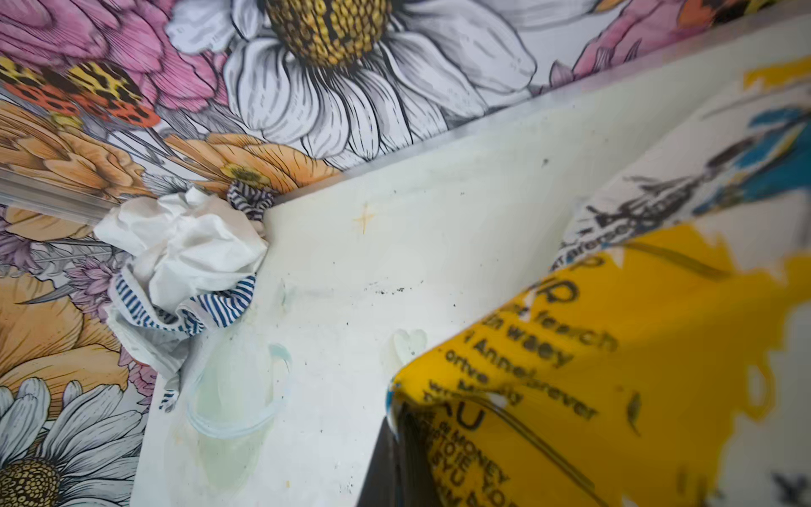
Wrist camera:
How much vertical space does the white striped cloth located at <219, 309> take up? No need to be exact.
0.11 metres
